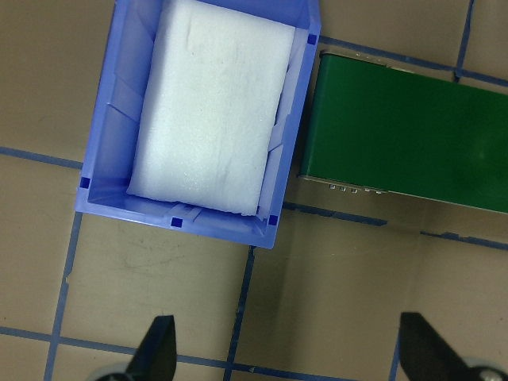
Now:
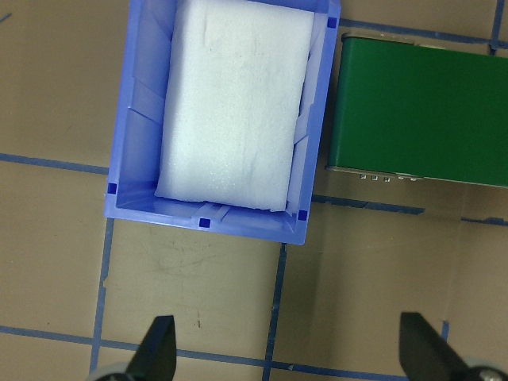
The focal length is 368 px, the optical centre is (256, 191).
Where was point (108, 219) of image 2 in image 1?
[76, 214]
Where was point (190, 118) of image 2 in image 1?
[167, 119]
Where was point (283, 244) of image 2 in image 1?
[252, 248]
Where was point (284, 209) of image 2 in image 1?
[255, 213]
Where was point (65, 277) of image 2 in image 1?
[26, 271]
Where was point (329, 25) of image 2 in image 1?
[308, 41]
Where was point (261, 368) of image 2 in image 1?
[222, 370]
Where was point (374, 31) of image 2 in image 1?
[350, 50]
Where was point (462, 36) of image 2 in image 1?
[430, 62]
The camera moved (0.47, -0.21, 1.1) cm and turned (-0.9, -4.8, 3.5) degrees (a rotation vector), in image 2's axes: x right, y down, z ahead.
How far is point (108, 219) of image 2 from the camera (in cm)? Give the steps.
In image 1: (76, 214)
Lens distortion: small
Without the rotation = (76, 214) rotated by (0.9, 4.8, -3.5) degrees = (114, 217)
Parallax in x = 114 − 108 = 6 px, too small to triangulate
Depth ≈ 50.2 cm
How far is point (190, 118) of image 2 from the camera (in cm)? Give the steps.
In image 1: (167, 119)
Lens distortion: small
Without the rotation = (167, 119) rotated by (0.9, 4.8, -3.5) degrees = (195, 119)
Parallax in x = 195 − 190 = 5 px, too small to triangulate
Depth ≈ 46.2 cm
